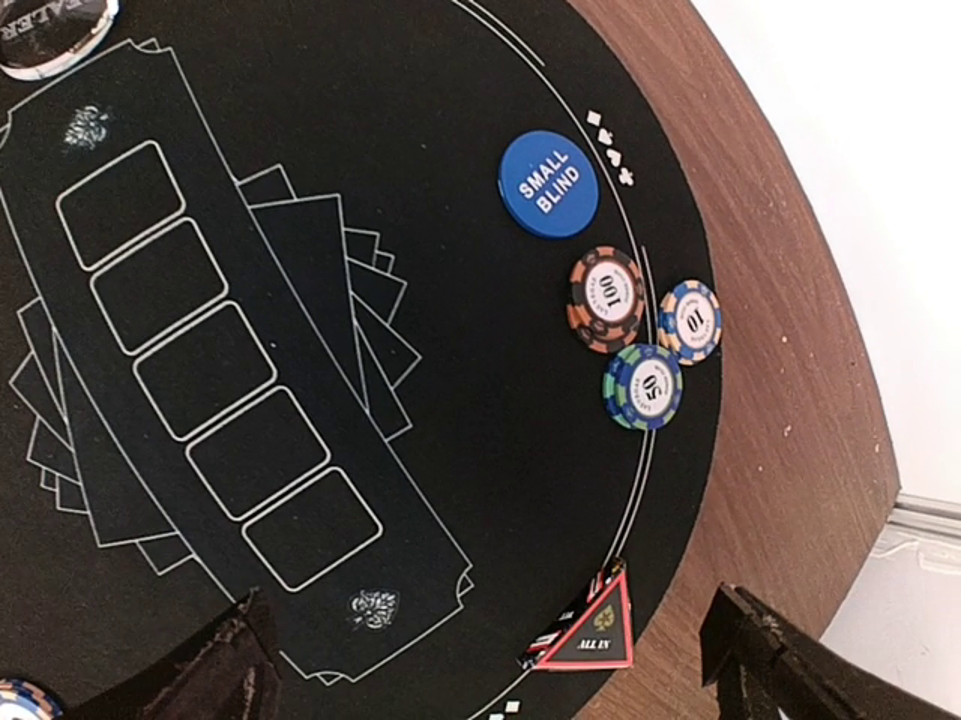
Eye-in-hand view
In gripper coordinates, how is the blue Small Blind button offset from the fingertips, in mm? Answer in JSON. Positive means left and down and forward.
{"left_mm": -24, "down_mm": -71, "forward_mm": 159}
